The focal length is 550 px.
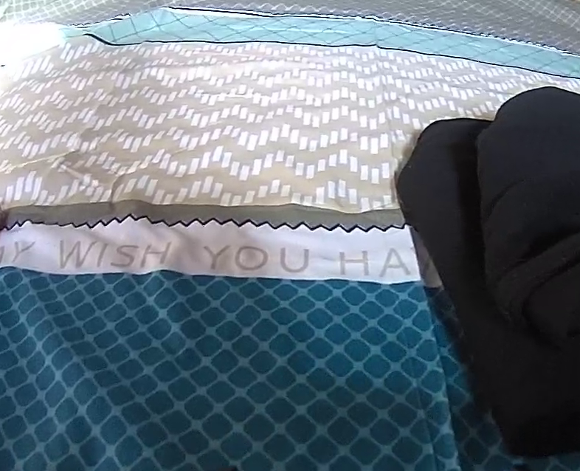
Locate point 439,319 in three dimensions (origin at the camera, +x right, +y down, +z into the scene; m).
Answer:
(0.069, 0.038, 0.246)

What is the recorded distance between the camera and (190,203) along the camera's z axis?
12.35 inches

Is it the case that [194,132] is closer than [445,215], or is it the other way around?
[445,215]

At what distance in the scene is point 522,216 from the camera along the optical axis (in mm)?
213

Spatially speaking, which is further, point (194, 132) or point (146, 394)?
point (194, 132)

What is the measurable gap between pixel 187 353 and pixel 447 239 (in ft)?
0.430

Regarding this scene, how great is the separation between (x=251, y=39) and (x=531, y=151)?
34.9 centimetres

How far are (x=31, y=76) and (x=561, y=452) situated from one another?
0.509 metres

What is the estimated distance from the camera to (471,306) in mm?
222

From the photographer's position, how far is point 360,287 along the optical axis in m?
0.260

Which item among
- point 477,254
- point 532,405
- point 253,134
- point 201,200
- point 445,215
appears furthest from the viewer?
point 253,134

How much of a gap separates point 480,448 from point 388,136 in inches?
9.30

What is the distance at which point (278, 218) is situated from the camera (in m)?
0.301

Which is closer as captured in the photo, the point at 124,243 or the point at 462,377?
the point at 462,377

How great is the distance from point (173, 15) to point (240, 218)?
0.369m

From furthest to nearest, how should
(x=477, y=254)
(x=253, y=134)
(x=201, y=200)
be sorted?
(x=253, y=134)
(x=201, y=200)
(x=477, y=254)

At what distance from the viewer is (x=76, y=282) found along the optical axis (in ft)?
0.867

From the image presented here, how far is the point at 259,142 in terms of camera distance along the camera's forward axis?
0.367 meters

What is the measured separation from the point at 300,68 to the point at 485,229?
0.944 ft

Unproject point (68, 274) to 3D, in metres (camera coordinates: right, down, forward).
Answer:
(-0.114, 0.015, 0.269)

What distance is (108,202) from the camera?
312mm

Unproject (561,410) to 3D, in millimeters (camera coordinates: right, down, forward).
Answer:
(96, 60, 170)

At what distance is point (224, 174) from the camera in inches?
13.33
